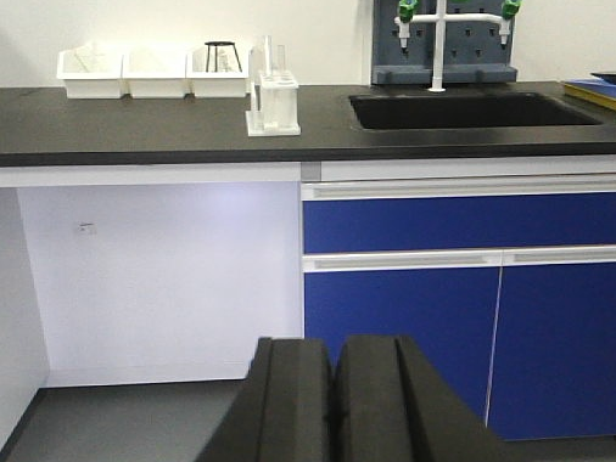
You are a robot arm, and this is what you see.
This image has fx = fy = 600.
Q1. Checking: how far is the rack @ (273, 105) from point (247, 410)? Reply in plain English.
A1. The rack @ (273, 105) and point (247, 410) are 1.09 m apart.

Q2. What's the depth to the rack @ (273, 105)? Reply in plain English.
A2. The distance from the camera to the rack @ (273, 105) is 1.15 m.

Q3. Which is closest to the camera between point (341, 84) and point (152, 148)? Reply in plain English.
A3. In the depth comparison of point (341, 84) and point (152, 148), the closer one is point (152, 148).

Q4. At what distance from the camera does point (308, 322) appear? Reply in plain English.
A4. From where the picture was taken, point (308, 322) is about 1.20 m away.

